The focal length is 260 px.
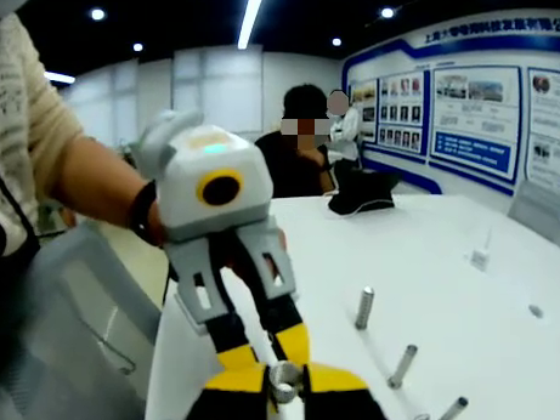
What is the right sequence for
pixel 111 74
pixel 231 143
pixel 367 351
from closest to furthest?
pixel 231 143
pixel 367 351
pixel 111 74

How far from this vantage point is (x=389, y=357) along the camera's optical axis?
0.233m

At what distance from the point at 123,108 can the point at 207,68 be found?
1.684 metres

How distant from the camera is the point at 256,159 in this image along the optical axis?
0.488ft

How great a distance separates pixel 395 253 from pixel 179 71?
4782 millimetres

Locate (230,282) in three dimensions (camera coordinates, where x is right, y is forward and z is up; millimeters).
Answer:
(-78, 382, -111)

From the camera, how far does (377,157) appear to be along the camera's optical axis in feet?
12.109

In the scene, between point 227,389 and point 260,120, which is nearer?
point 227,389

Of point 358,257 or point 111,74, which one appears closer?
point 358,257

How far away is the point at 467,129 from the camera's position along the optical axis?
195.9 centimetres

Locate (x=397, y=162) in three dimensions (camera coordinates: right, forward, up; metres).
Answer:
(1.595, 3.213, 0.698)

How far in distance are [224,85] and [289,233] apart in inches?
172.68

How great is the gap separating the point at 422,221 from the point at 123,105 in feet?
16.379

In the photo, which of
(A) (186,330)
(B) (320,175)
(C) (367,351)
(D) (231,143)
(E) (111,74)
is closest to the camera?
(D) (231,143)

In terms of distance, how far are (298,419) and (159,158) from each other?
0.235 m

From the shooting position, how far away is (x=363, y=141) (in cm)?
401.1

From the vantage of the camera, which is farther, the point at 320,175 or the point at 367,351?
the point at 320,175

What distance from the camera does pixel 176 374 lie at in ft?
0.694

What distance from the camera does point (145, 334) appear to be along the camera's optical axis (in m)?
0.281

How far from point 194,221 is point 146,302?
0.219 meters

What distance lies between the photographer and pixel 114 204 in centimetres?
23.6

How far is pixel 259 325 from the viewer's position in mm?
290

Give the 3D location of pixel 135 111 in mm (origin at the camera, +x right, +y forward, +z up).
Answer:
(-2616, 3907, 1895)
